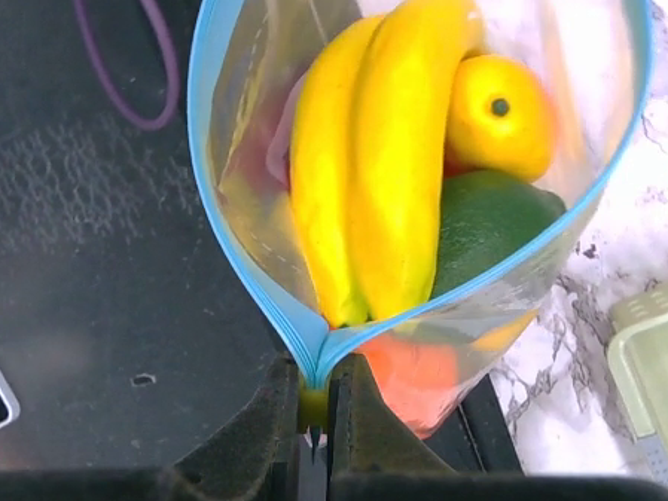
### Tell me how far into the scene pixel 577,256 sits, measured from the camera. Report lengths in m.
Approximately 0.394m.

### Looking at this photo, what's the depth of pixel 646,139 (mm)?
Approximately 369mm.

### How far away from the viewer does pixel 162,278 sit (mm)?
Approximately 493mm.

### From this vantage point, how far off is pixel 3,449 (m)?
Approximately 0.584m.

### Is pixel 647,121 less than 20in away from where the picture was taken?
Yep.

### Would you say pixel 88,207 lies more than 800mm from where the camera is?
Nope.

